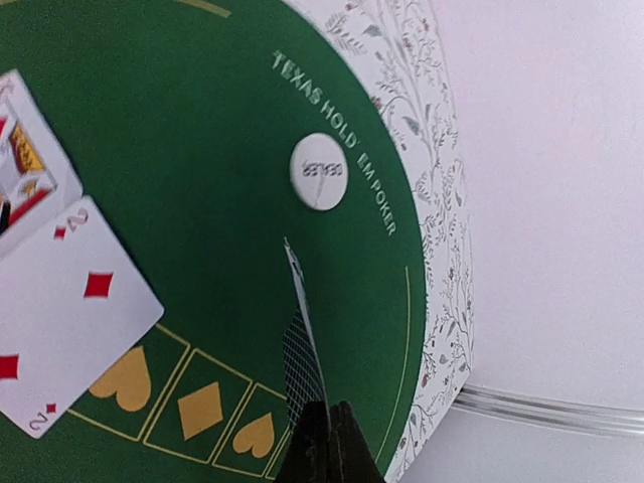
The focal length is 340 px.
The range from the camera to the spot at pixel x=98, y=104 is 11.1 cm.
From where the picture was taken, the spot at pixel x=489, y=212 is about 40.5 cm away.
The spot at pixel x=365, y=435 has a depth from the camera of 25.8 cm.
